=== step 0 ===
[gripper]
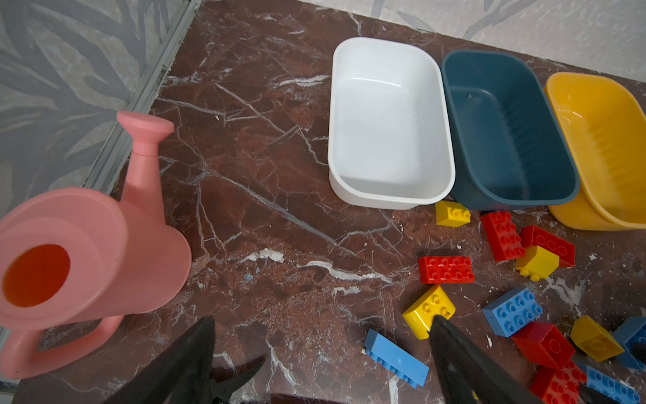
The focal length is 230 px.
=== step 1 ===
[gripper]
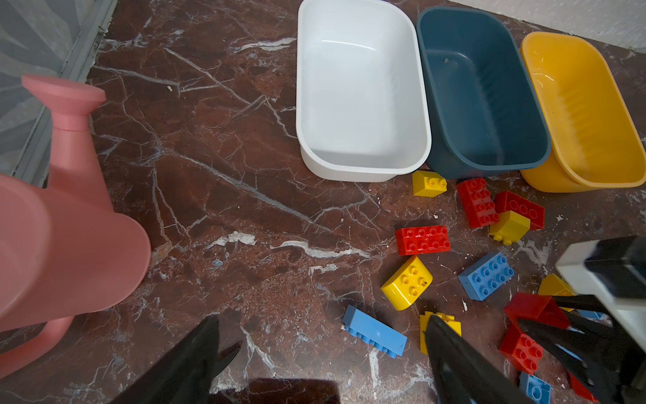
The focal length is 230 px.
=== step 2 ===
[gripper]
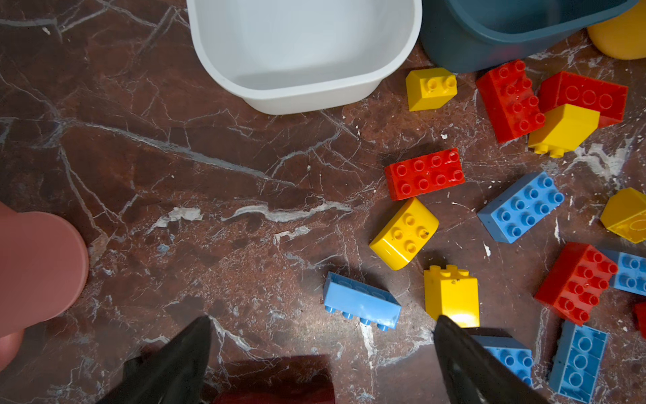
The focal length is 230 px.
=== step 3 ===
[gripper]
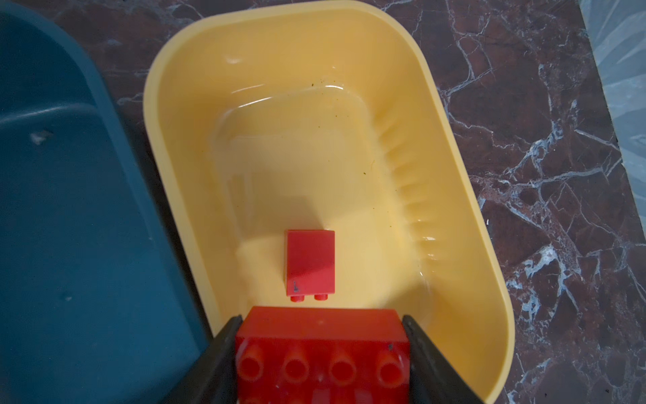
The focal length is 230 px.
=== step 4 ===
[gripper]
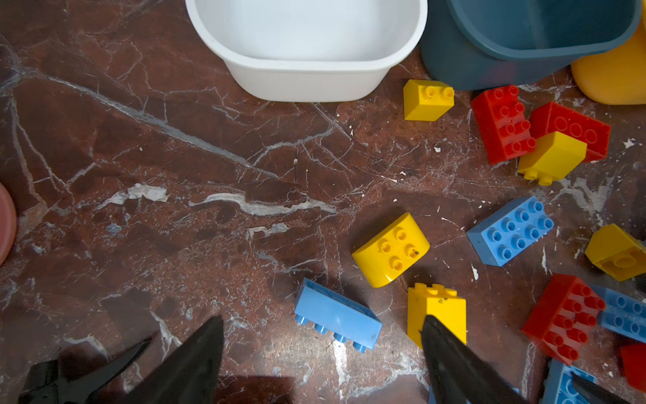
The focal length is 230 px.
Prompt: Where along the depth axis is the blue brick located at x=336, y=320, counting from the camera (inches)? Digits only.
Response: 6.5

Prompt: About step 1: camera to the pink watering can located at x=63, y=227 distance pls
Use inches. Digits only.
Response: 6.1

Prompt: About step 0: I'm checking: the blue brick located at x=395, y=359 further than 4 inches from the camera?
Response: yes

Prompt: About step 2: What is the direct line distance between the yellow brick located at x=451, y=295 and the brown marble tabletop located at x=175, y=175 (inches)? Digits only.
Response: 10.7

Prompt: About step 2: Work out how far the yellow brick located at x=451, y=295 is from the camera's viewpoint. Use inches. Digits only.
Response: 7.6

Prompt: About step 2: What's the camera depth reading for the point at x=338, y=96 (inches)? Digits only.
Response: 7.2

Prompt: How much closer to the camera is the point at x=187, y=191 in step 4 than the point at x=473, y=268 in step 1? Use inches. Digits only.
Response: 4.2

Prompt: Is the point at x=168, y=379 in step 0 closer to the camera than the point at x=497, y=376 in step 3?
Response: yes

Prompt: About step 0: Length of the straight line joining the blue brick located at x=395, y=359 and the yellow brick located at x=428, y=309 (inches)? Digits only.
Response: 2.8

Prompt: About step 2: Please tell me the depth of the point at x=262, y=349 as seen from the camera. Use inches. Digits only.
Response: 8.6

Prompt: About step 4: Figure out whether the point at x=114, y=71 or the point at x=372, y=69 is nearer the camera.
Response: point at x=372, y=69

